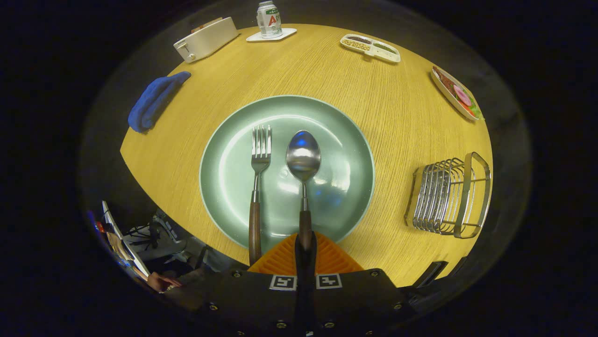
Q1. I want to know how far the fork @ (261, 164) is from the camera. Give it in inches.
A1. Approx. 7.0 in

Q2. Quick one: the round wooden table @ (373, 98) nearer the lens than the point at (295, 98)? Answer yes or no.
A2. No

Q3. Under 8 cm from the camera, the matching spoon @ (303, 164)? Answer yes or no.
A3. No

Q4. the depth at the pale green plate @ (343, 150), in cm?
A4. Approx. 17.9 cm

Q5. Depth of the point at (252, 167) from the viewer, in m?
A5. Approx. 0.176 m

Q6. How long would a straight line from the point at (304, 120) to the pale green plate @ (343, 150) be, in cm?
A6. Approx. 6.5 cm

